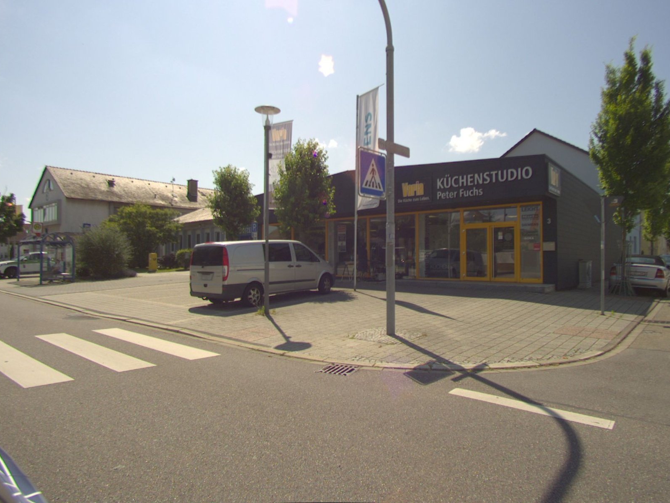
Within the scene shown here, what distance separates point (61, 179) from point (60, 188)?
1.91 meters

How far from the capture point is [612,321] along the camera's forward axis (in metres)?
9.62

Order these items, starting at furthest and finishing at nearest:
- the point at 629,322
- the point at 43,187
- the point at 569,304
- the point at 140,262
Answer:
the point at 43,187, the point at 140,262, the point at 569,304, the point at 629,322

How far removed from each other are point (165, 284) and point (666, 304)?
787 inches

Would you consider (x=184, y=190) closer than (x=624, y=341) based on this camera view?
No

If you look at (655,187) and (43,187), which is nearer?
(655,187)

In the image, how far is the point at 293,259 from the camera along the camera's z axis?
42.9 ft

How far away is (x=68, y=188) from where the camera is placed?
1759 inches

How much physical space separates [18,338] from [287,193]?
9.40 m

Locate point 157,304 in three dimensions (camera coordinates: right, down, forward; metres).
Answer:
(-5.62, 1.63, 13.15)

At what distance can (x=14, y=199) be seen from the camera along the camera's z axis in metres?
39.4

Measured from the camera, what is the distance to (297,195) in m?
15.4

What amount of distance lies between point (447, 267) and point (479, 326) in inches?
330

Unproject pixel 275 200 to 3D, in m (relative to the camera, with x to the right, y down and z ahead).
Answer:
(-2.57, -2.12, 18.06)

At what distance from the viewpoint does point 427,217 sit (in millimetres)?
18024

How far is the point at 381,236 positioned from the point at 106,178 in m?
41.9

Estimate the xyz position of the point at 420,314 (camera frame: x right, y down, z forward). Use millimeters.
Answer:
(2157, 1531, 10542)

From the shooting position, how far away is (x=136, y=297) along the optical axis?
1517cm

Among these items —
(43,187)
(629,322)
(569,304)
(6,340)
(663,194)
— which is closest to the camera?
(6,340)

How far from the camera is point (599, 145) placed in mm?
13784

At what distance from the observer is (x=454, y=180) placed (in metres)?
15.1

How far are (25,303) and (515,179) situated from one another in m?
17.0

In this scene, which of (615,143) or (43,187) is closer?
(615,143)
